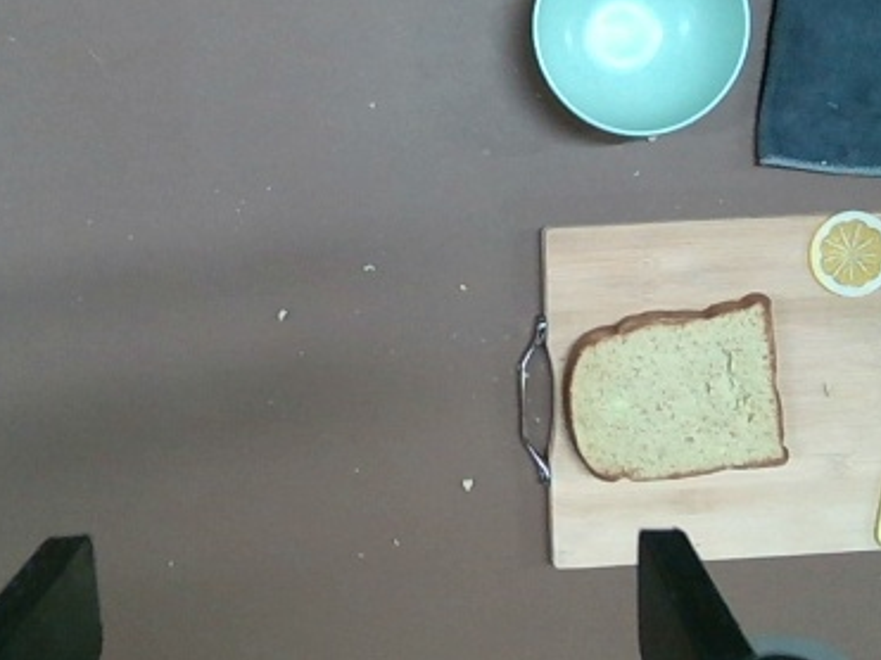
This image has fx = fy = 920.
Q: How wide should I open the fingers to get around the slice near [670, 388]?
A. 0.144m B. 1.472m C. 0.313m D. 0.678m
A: A
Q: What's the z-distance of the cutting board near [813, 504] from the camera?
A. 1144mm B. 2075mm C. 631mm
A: C
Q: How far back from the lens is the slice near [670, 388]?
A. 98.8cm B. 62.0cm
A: B
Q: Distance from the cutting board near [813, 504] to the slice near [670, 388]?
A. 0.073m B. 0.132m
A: B
